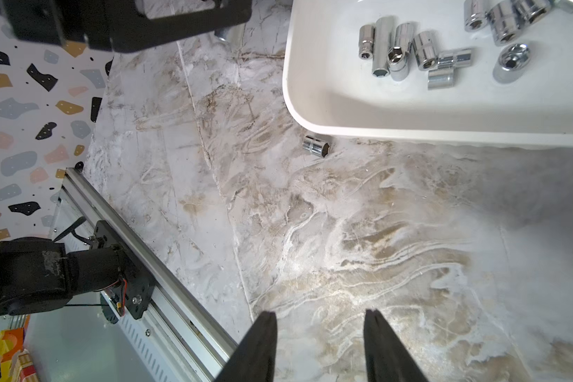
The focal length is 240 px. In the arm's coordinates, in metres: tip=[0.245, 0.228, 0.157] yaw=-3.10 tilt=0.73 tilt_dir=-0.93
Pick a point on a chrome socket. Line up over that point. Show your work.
Chrome socket: at (513, 59)
Where the gripper would land: (391, 264)
Error right in the image: about 0.098 m
Error up in the image: about 0.152 m
Image right, in the arm's axes = (cos(yaw), sin(yaw)) = (cos(-3.10), sin(-3.10)) = (-0.999, -0.042)
Image up, in the arm's axes = (-sin(yaw), cos(yaw)) = (0.042, -0.999)
Move = error right * image right + error up * image up = 0.098 * (-0.999, -0.042) + 0.152 * (0.042, -0.999) = (-0.092, -0.156) m
Target = tip + move = (0.245, 0.228) + (-0.092, -0.156) = (0.153, 0.072) m
Distance to move = sqrt((-0.092)^2 + (-0.156)^2) = 0.181 m
Lined up to begin with (within 0.02 m)? 0.181 >= 0.02, so no
